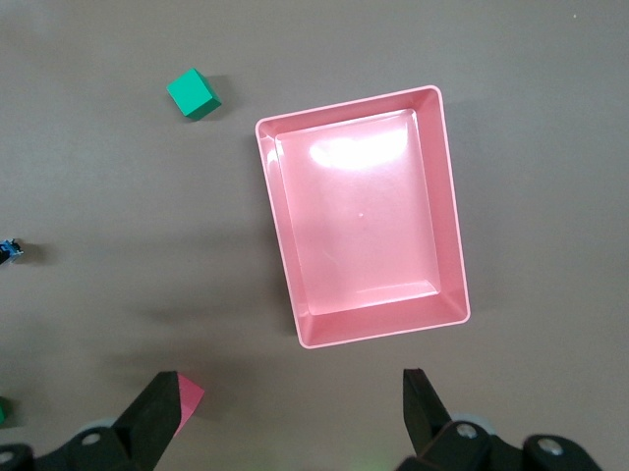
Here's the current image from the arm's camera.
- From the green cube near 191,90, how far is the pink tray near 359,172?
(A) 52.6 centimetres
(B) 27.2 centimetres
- B
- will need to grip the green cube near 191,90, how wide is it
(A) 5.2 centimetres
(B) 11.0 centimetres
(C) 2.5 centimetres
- A
